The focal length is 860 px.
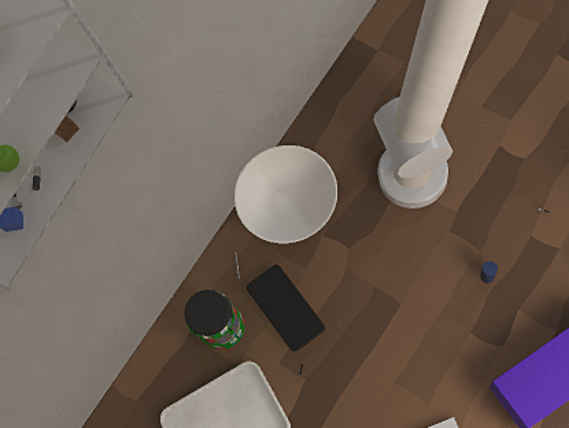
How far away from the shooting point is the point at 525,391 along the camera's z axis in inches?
52.92

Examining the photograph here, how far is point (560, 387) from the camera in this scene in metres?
1.34

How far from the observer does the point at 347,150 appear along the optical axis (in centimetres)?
159.3

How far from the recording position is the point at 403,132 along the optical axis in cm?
132.0

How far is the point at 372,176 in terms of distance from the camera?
1.57 meters

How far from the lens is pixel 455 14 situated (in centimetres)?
102.2

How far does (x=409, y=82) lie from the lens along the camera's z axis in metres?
1.21

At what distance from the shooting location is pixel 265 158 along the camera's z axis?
1.56 meters

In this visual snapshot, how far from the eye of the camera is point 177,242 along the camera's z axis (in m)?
2.46

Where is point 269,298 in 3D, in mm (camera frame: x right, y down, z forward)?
(-26, 147, 1515)

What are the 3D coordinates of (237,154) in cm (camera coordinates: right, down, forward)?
(-13.6, -17.4, 252.4)

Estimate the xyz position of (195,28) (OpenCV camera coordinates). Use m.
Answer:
(-0.276, -0.576, 2.683)
